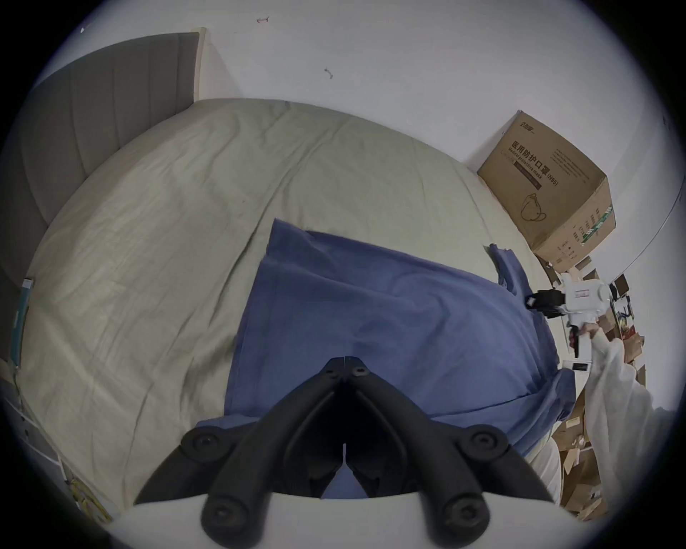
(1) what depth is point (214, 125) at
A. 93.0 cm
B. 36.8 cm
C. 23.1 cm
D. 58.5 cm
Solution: B.
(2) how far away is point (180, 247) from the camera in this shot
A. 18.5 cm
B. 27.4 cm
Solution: A.
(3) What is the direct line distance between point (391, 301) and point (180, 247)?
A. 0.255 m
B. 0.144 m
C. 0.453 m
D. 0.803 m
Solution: A.
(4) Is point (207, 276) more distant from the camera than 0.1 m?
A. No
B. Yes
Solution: B.
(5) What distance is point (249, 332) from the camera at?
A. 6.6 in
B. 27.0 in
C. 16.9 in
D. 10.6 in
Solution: A.
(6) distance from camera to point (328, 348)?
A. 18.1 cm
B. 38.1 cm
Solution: A.
